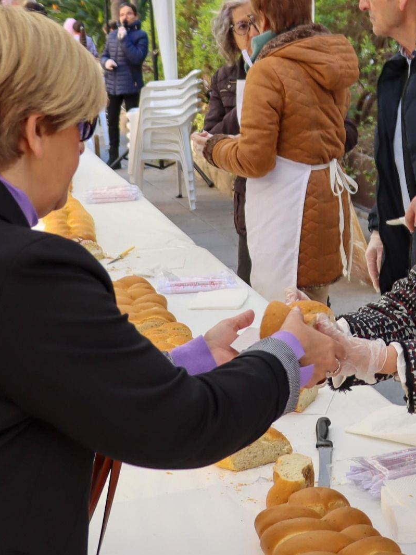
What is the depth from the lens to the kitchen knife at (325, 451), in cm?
202.3
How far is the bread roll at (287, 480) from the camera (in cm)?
180.3
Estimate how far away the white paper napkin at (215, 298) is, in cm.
325.6
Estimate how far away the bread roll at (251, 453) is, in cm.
199.1
